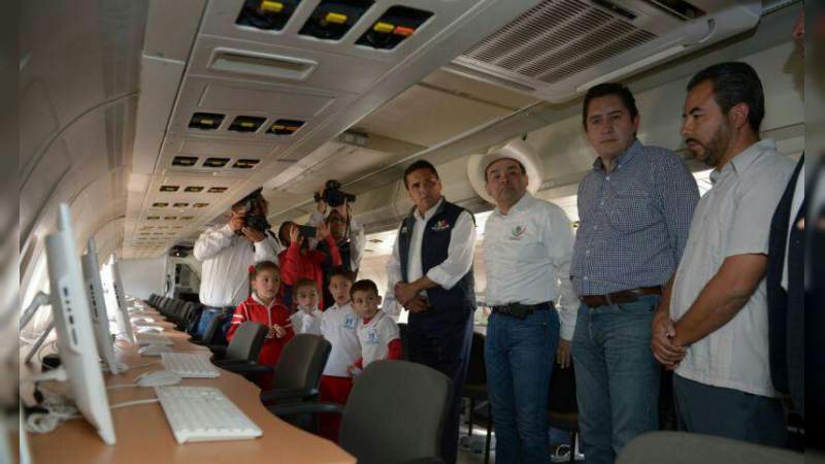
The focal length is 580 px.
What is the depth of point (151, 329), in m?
4.969
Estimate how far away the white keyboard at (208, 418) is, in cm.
160.4
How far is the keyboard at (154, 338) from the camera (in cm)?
406.2
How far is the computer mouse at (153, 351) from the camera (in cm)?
332.9
